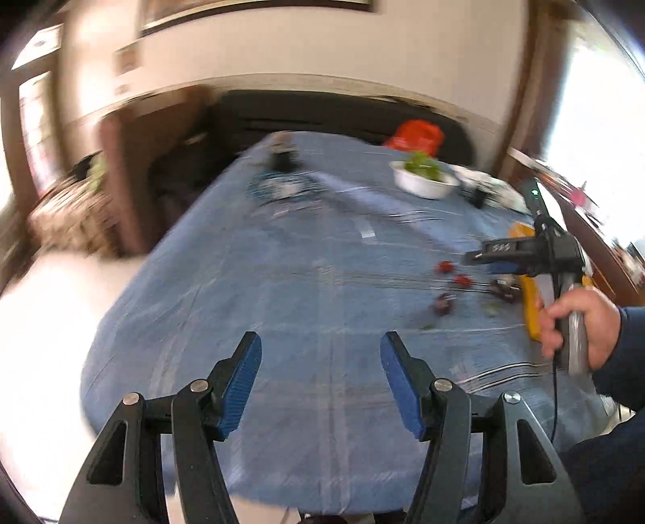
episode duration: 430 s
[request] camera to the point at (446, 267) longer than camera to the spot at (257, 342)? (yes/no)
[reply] Yes.
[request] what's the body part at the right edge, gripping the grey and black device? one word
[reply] hand
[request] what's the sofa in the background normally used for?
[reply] It's normally used for sitting or lounging on.
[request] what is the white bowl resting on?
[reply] the table with the blue cloth
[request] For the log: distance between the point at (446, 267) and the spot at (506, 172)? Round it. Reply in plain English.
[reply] Close to 160cm.
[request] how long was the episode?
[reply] The episode lasted 430 s.
